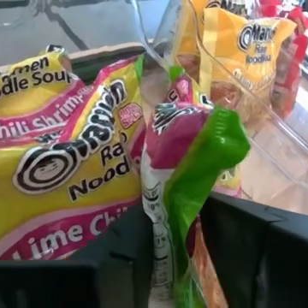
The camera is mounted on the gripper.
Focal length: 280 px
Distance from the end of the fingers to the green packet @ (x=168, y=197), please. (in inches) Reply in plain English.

Something like 1.0 inches.

